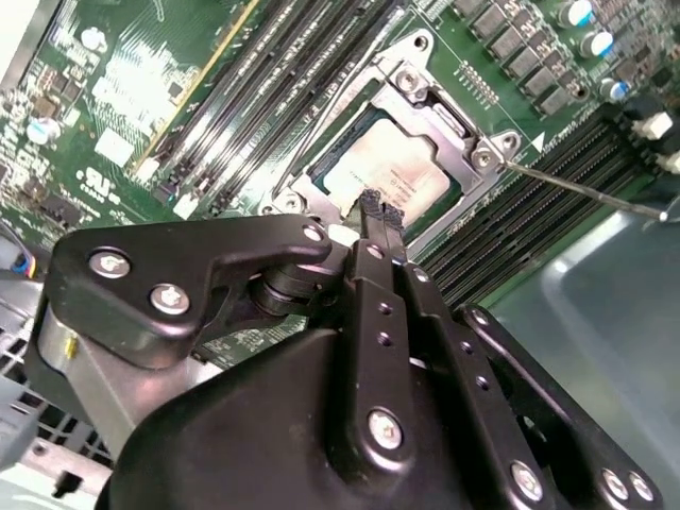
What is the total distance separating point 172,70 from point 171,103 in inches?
0.50

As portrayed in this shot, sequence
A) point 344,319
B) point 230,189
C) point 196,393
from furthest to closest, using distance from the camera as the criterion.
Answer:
point 230,189, point 344,319, point 196,393

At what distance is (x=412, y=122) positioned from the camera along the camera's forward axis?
16.5 cm

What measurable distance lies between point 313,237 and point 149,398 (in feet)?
0.19

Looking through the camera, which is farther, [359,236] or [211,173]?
[211,173]

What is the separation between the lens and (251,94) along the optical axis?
0.542 ft

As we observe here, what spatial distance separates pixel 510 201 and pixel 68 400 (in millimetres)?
175

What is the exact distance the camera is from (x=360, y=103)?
16.9cm

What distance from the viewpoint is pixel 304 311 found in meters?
0.11

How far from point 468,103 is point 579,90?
0.147ft

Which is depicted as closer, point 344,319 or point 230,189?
point 344,319

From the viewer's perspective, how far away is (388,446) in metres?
0.06

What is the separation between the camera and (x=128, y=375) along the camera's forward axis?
0.220ft

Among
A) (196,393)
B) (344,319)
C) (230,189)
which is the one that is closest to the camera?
(196,393)

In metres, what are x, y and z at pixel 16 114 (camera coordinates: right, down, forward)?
(-0.132, -0.057, 0.172)

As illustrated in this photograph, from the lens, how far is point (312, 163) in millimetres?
179

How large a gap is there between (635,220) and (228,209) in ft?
0.61

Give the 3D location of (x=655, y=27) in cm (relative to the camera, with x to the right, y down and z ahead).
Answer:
(12.0, -8.5, 15.7)

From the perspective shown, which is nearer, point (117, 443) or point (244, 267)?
point (117, 443)

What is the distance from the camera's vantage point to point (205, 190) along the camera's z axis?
0.18m

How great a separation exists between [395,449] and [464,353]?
0.04 m

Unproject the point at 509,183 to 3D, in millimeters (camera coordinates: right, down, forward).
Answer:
(76, -31, 188)

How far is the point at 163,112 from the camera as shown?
172 mm
